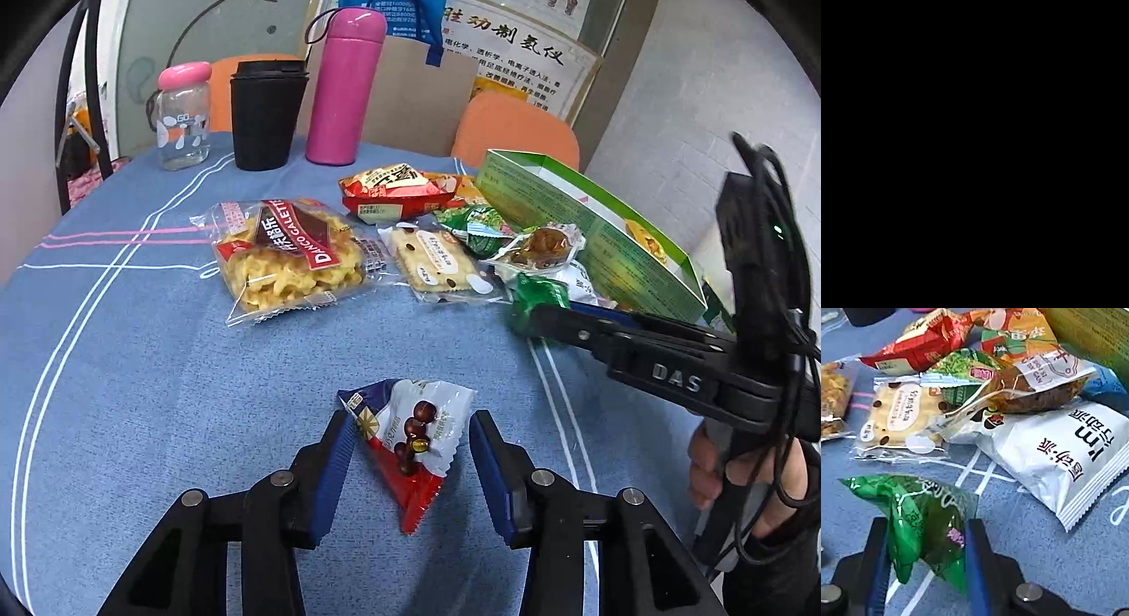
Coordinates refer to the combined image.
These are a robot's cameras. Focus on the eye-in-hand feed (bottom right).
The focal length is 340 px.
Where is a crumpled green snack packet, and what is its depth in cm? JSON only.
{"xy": [920, 522], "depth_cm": 11.4}
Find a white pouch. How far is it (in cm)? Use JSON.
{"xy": [1072, 449], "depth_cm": 15.2}
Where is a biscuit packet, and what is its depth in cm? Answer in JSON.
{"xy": [899, 419], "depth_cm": 23.0}
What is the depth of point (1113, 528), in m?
0.14
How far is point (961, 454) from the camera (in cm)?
21.1
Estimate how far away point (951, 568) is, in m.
0.12
